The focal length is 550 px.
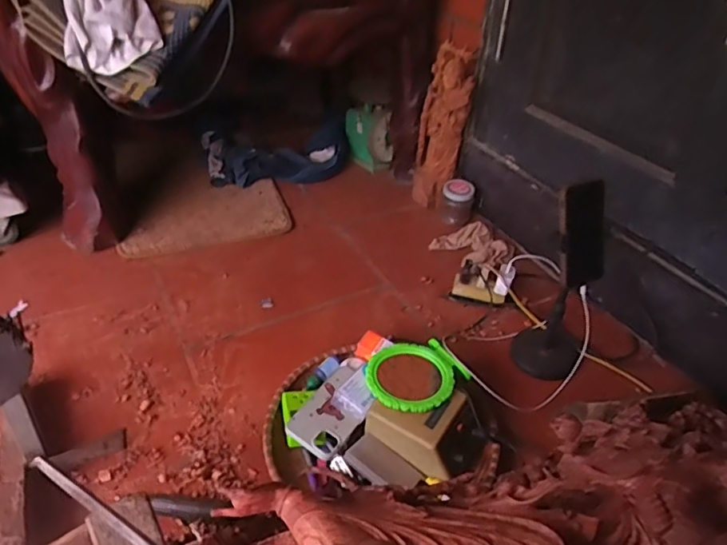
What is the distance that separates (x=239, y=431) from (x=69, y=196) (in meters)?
0.61

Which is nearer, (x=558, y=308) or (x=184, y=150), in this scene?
(x=558, y=308)

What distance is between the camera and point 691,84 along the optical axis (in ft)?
2.47

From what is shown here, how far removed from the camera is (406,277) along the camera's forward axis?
1.10 metres

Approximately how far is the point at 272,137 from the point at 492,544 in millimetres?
1397

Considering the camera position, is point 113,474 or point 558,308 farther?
point 558,308

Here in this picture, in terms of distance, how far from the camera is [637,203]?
3.175 feet

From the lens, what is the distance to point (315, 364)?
894 millimetres

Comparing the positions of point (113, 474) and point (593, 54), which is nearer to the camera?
point (113, 474)

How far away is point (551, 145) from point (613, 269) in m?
0.27

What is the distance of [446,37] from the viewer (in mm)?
1164

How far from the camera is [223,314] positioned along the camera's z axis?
3.287 ft

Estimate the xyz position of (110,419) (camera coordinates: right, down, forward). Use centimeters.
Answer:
(-37.7, 21.9, 81.7)

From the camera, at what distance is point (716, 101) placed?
2.443 ft

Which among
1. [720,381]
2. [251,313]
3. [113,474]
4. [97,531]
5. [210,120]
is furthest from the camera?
[210,120]

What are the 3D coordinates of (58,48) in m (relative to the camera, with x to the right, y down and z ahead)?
(-0.439, -0.323, 0.789)

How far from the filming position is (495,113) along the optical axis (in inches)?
45.26

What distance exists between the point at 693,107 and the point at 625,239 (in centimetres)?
25.0

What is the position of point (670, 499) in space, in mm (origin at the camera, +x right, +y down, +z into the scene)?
(283, 209, 504)

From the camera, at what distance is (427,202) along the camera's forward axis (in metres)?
1.28

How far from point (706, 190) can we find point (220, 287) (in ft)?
2.74

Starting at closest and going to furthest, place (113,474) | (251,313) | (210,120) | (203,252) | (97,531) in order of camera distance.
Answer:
(97,531) → (113,474) → (251,313) → (203,252) → (210,120)

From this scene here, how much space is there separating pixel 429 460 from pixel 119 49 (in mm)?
730
